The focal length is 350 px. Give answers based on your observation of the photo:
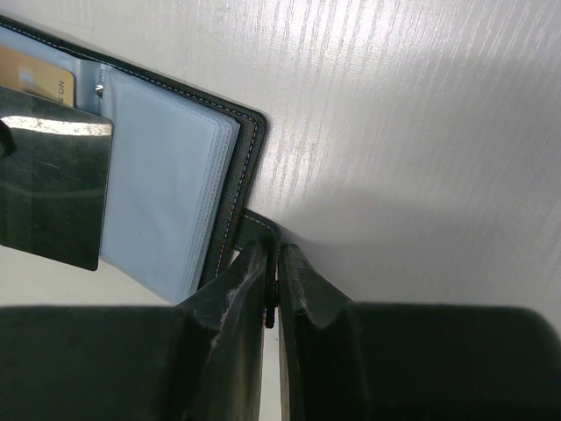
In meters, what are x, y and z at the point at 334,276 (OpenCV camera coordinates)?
(0.024, 0.030, 0.156)

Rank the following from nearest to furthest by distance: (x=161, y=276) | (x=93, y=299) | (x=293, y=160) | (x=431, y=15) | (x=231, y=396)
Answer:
(x=231, y=396), (x=431, y=15), (x=293, y=160), (x=161, y=276), (x=93, y=299)

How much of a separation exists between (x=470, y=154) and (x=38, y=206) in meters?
0.199

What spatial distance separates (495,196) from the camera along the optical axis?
0.410 feet

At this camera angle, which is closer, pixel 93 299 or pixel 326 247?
pixel 326 247

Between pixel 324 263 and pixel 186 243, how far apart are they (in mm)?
63

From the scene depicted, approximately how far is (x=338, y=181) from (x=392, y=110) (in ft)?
0.110

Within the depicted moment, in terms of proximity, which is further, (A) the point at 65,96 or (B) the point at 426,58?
(A) the point at 65,96

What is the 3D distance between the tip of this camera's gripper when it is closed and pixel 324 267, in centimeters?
2.5

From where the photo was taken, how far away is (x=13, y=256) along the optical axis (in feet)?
0.717

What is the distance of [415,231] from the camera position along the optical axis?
0.453 feet

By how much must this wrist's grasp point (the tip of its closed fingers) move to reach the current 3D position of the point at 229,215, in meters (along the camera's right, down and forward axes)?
(-0.020, -0.016, 0.002)

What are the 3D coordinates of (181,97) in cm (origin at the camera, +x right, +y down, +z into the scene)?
(-4.1, -4.7, 14.2)

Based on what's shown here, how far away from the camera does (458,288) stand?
14.1 centimetres

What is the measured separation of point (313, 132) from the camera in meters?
0.137

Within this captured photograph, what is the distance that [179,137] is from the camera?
0.141 meters

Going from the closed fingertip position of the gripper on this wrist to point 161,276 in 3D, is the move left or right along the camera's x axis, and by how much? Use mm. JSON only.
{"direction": "left", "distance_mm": 56}

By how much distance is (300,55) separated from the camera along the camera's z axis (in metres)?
0.128

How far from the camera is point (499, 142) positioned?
4.67 inches

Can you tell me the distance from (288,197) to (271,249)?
25mm

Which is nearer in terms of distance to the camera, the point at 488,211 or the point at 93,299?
the point at 488,211

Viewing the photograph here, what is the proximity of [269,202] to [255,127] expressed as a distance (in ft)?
0.109

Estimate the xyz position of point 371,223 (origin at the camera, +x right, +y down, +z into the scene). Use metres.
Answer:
(0.038, 0.005, 0.142)

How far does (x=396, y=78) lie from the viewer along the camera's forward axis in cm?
12.2

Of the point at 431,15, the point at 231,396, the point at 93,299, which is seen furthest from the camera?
the point at 93,299

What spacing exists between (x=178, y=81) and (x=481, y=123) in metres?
0.119

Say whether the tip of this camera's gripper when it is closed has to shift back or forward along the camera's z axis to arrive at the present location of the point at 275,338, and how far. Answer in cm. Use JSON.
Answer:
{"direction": "forward", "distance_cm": 2.8}
